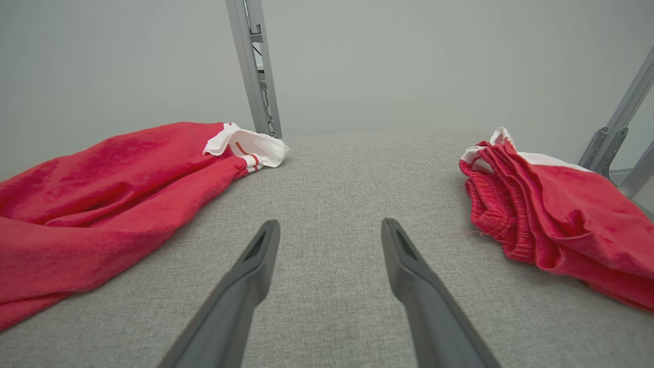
**Could you check which is nearer to the camera, the point at column 528, row 143 or the point at column 580, row 289? Reply in plain English.**
The point at column 580, row 289 is closest.

**Can you tell how much farther the camera is from the point at column 136, row 180 than from the point at column 294, row 262? Reply in plain English.**
About 4.4 cm further away.

**Estimate the distance that separates the point at column 436, row 97 and the point at column 294, row 262. Reply in plain English.**
Best guess: 61.2 cm.

